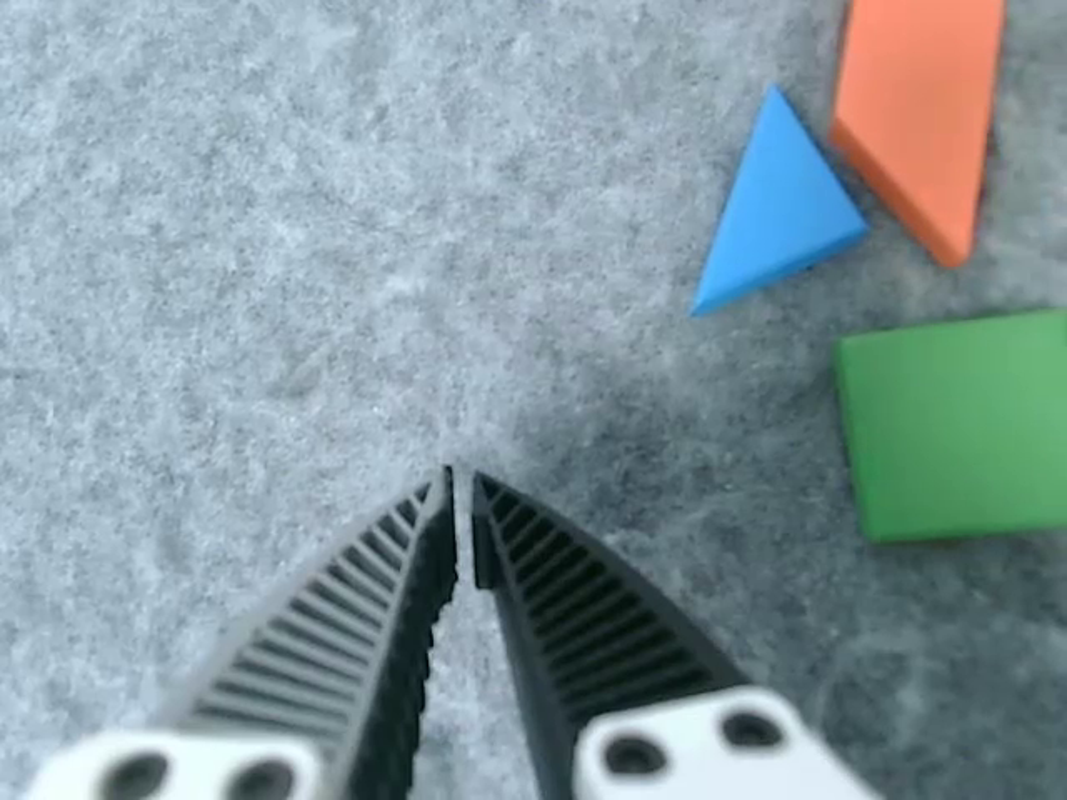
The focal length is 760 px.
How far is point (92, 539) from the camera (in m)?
0.16
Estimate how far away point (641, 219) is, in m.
0.14
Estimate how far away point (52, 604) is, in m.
0.16
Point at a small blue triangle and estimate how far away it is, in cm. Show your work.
Position in the image: (777, 209)
Opposite edges: (727, 197), (852, 242)
Size in the image = √((852 - 727)² + (242 - 197)²) = 133 px
Physical size ≈ 2.2 cm
Depth = focal length × physical size / size in the image = 760 × 2.2 / 133 = 12.6 cm
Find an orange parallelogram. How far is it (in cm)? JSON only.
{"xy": [916, 100], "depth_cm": 12.0}
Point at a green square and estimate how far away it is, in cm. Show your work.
Position in the image: (959, 425)
Opposite edges: (948, 323), (970, 535)
Size in the image = √((970 - 948)² + (535 - 323)²) = 213 px
Physical size ≈ 3.1 cm
Depth = focal length × physical size / size in the image = 760 × 3.1 / 213 = 11.1 cm
